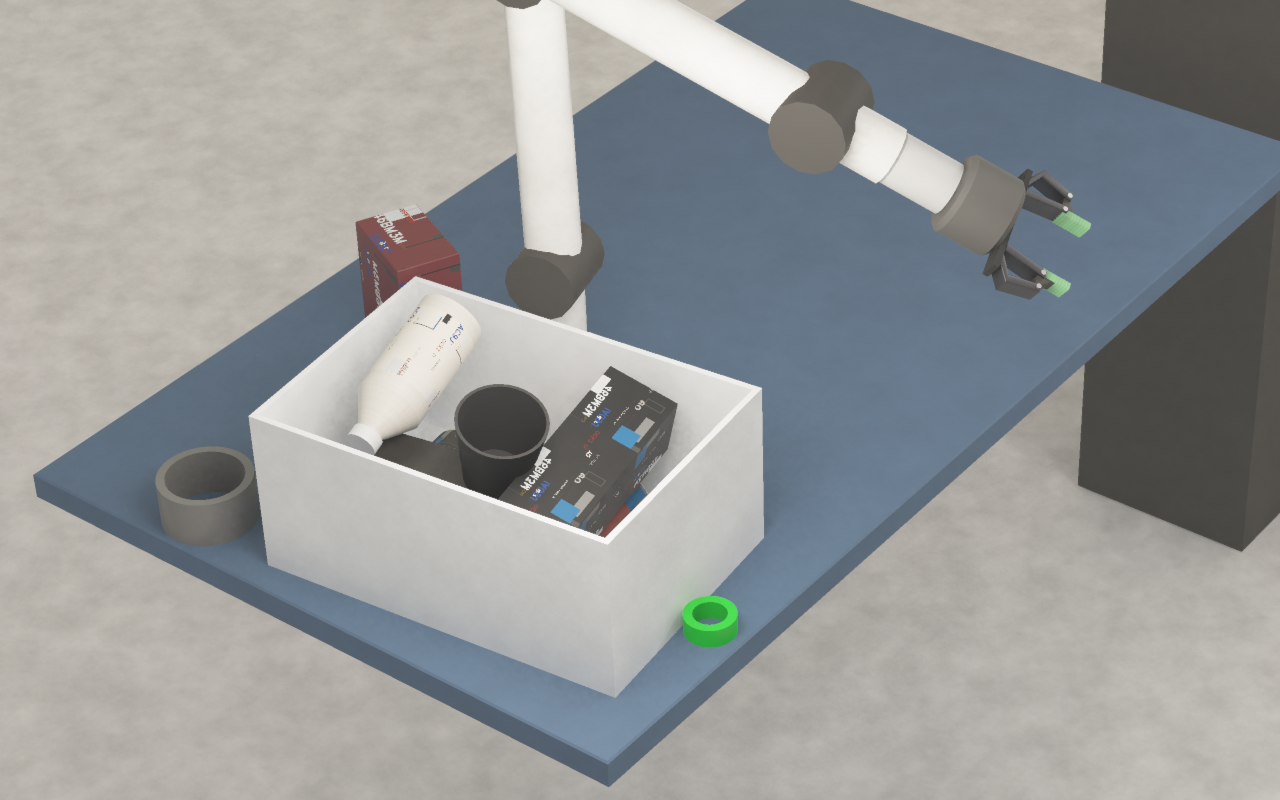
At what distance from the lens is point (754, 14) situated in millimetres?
3754

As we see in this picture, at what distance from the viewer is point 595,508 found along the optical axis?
2.772 meters

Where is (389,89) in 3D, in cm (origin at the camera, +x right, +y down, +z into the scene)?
(-41.7, -51.6, 525.3)

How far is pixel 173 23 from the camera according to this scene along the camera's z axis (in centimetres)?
546.5

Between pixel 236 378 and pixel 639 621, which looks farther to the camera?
pixel 236 378

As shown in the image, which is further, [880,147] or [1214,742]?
[1214,742]

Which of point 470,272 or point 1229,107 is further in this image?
point 1229,107

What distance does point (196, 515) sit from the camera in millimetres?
2930

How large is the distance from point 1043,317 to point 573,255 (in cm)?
52.6

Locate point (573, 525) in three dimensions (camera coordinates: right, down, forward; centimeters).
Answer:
(-5.8, 10.9, 274.9)

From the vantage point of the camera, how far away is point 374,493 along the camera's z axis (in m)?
2.788

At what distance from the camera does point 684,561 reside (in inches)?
110.17

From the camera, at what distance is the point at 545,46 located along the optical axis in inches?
112.29

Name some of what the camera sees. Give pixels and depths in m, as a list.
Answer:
- cup (499, 436): 2.826 m

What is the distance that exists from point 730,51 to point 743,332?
1.719ft

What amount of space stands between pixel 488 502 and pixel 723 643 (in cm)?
26.0

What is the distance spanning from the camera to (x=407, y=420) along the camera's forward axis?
112.25 inches

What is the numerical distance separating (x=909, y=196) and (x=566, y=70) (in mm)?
353
